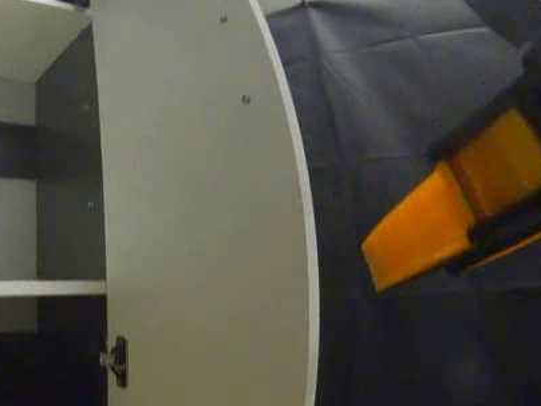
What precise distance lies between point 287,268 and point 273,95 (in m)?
0.086

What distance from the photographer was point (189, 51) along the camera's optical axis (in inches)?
9.16

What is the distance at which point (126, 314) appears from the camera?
0.231m

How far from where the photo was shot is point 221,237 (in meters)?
0.200

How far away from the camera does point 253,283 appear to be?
18.5cm

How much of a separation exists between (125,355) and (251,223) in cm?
12.0

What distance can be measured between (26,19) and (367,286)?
0.598 m

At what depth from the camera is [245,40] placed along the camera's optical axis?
0.682 feet

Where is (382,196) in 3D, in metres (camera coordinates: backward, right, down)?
(-0.685, 0.185, -0.018)

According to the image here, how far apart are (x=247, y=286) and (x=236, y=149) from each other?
7.1 centimetres

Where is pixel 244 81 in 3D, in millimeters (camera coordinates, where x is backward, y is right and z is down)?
(-206, -8, -67)

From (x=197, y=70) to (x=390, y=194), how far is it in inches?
20.14

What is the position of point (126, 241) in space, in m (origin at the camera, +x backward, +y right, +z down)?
(-0.243, -0.085, 0.026)

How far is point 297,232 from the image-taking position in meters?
0.177

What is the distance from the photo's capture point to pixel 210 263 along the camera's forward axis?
0.201 m

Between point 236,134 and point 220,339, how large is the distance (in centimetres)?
10.8

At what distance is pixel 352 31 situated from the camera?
0.761 meters

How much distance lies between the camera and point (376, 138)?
70.8 cm
